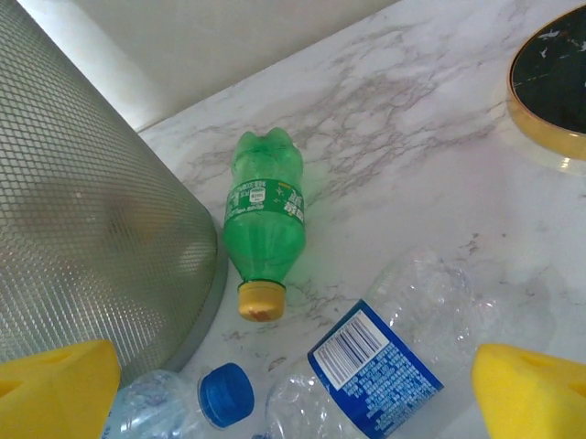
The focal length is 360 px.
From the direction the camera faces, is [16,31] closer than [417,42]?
Yes

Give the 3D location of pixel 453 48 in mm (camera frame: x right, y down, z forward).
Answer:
(156, -169, 345)

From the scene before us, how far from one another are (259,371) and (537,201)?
0.702 feet

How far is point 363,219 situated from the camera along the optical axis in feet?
0.917

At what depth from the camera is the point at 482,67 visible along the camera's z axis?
1.035ft

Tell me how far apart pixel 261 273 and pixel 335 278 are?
5.7 centimetres

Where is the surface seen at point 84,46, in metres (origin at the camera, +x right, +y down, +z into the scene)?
(-0.264, -0.224, 0.452)

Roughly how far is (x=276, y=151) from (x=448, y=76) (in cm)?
17.6

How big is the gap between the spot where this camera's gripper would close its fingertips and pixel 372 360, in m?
0.083

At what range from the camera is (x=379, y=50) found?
1.298ft

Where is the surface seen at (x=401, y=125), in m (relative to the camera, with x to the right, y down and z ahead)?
(0.096, -0.085, 0.317)

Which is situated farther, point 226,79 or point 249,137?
point 226,79

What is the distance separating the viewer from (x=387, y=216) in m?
0.271

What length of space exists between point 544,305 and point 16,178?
0.280 meters

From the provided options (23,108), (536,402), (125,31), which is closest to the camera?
(536,402)

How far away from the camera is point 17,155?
17.1 centimetres

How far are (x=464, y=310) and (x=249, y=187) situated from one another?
0.160 meters

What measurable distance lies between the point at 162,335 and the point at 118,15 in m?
0.392

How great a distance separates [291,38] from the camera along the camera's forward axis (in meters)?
0.475

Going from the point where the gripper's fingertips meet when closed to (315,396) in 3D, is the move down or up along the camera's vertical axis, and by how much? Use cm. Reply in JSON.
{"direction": "down", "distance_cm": 4.6}

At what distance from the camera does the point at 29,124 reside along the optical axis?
17.5 centimetres

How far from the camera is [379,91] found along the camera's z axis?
35.7 cm

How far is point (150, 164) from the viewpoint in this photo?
0.810 feet

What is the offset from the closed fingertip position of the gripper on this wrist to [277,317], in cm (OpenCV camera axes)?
(-1.0, 2.7, 14.4)

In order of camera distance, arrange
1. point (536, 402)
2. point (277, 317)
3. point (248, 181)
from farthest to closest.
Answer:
point (248, 181)
point (277, 317)
point (536, 402)

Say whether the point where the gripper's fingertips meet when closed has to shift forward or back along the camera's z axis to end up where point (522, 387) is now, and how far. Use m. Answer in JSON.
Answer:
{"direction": "back", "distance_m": 0.018}
